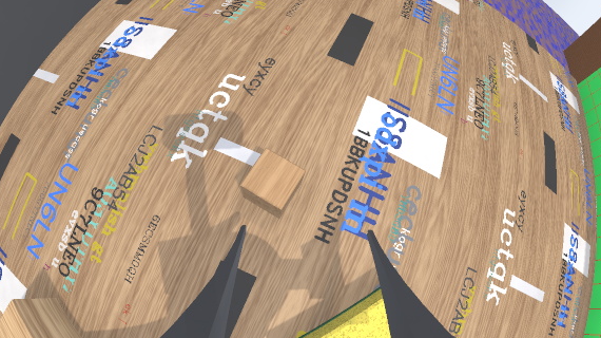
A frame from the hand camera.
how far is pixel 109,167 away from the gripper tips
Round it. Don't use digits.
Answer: Seven inches.
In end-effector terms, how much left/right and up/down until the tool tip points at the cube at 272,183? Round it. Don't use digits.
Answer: One inch to the left; one inch up.
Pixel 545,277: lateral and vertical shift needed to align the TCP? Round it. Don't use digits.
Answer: Eleven inches to the right; three inches down.
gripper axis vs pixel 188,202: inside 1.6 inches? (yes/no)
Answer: No.
